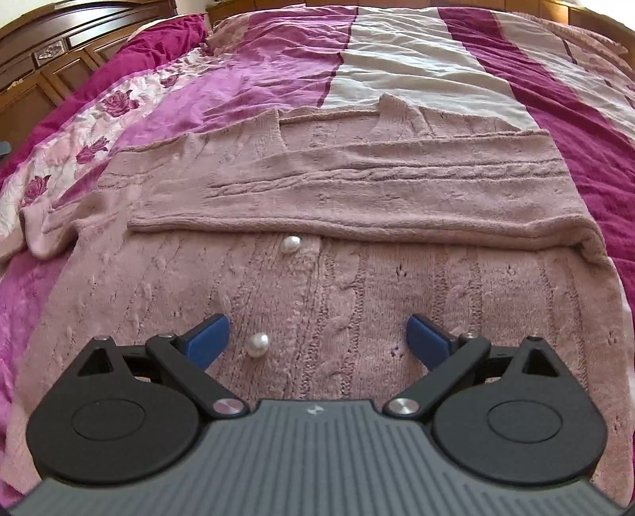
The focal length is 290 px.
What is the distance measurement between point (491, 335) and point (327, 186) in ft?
0.510

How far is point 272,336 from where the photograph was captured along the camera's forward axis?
152mm

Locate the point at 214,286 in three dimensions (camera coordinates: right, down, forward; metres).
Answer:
(-0.066, 0.025, 0.184)

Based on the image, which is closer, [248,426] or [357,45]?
[248,426]

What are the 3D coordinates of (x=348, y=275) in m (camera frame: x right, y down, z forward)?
(0.019, 0.016, 0.174)

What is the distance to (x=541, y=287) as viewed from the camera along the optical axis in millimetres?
139

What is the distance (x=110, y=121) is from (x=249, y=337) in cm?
74.2

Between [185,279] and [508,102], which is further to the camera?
[508,102]

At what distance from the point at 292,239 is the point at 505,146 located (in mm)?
219

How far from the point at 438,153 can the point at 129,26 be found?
5.806ft

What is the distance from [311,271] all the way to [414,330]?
73mm

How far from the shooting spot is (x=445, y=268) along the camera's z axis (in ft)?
0.544

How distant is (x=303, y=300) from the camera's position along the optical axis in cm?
16.5

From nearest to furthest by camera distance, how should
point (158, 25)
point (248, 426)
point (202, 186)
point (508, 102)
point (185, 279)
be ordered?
point (248, 426), point (185, 279), point (202, 186), point (508, 102), point (158, 25)

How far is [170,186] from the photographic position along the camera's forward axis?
0.935 feet

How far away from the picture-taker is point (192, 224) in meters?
0.223

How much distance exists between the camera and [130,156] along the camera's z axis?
334mm

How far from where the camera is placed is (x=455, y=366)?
69mm

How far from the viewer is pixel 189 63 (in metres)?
0.884

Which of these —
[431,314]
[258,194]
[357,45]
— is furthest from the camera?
[357,45]

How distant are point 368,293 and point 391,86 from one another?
362 millimetres

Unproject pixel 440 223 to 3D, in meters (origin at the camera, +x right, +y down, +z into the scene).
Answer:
(0.079, -0.016, 0.177)

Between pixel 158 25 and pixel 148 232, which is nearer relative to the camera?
pixel 148 232
